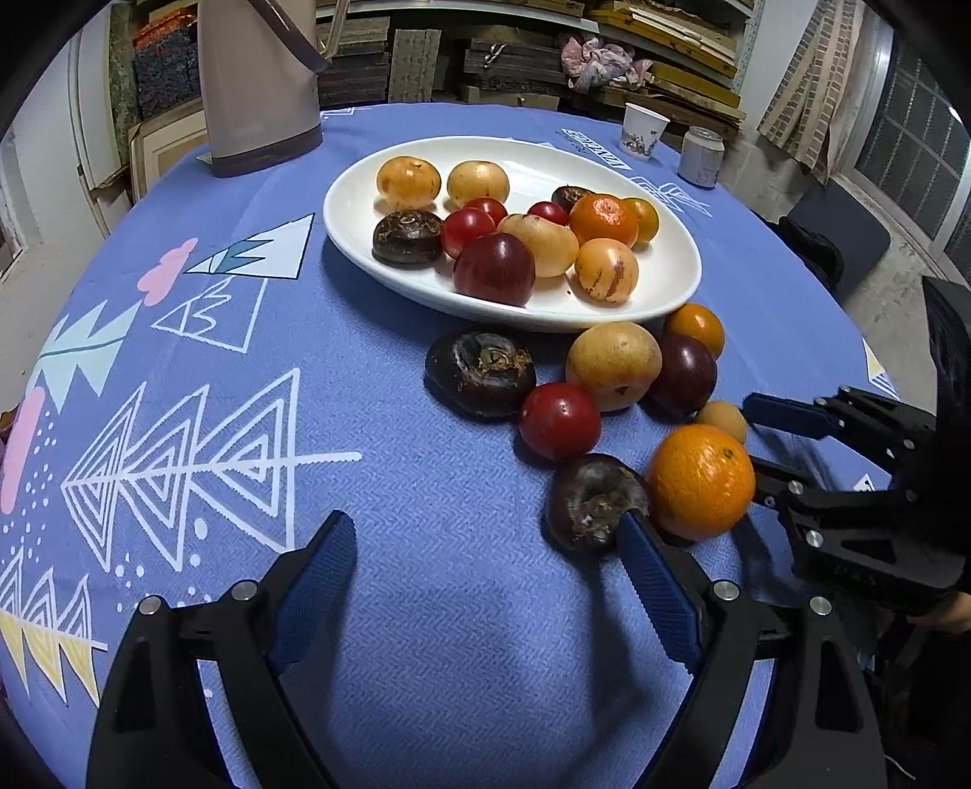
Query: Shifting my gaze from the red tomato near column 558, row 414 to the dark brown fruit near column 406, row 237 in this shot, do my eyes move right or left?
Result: left
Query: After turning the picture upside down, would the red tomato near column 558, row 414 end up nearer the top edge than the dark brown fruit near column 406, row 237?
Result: yes
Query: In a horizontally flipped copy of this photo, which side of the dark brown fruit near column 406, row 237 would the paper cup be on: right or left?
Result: left
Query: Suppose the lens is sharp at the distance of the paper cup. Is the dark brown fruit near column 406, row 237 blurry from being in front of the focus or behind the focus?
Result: in front of the focus
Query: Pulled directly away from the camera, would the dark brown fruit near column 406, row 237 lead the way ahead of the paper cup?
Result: no
